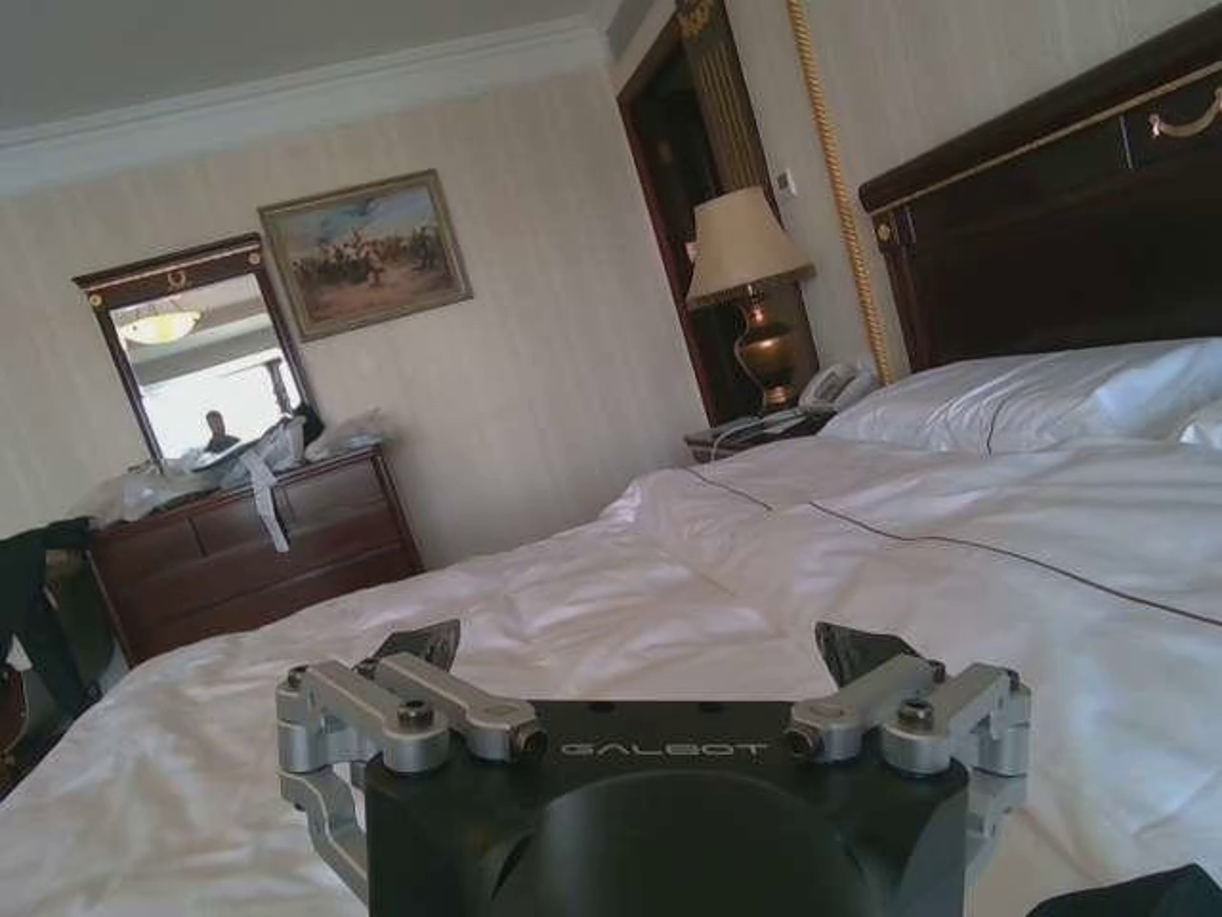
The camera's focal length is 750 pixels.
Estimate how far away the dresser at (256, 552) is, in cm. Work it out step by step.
Physical span ≈ 116.0 cm
Opposite edges: (105, 602), (399, 507)
Apparent span = √((399 − 105)² + (602 − 507)²) = 309 px
Depth = focal length × physical span ÷ apparent span = 750 × 116.0 ÷ 309 = 281.6 cm
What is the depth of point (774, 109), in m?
2.480
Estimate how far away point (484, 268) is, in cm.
360.2
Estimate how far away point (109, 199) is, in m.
3.182
